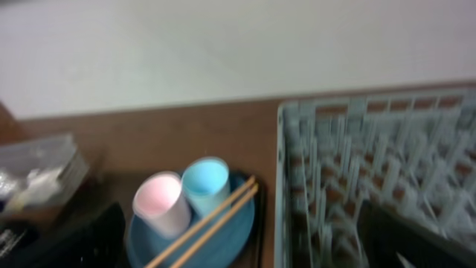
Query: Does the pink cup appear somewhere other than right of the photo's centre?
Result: yes
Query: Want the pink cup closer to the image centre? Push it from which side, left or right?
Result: left
